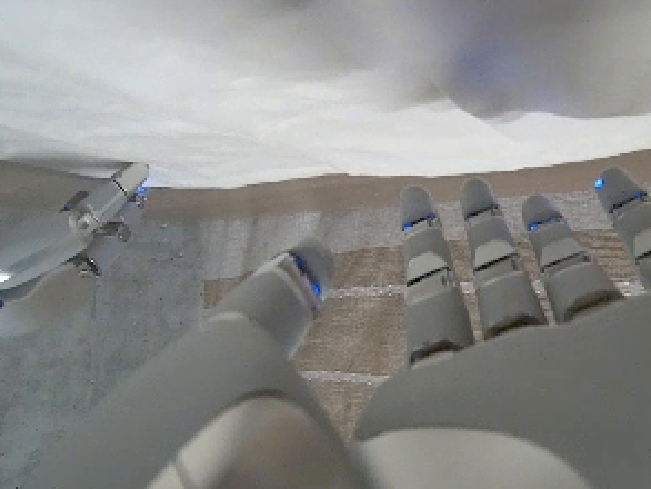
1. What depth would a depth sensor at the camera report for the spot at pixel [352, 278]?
0.715m.
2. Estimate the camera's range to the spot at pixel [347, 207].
0.709m.
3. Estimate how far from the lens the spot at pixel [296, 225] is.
0.818m.
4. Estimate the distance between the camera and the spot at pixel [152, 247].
0.982m.
